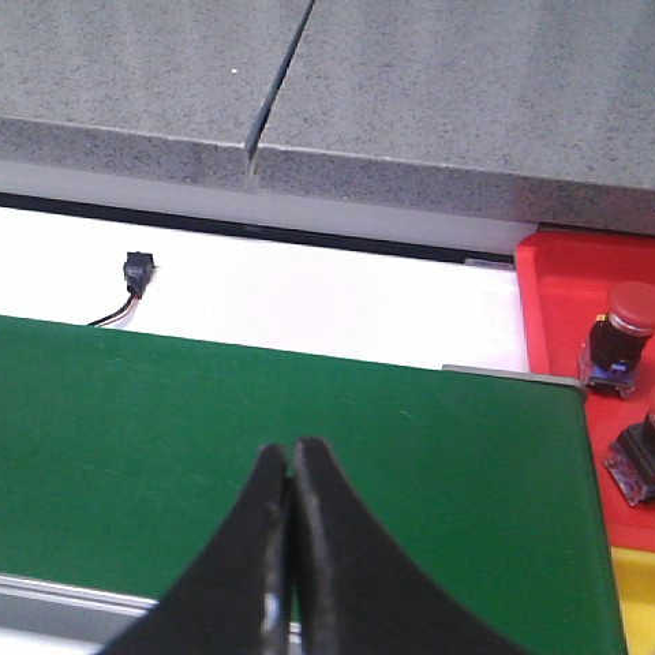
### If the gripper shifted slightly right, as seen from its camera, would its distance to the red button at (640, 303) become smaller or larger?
Smaller.

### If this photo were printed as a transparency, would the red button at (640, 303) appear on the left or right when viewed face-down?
Left.

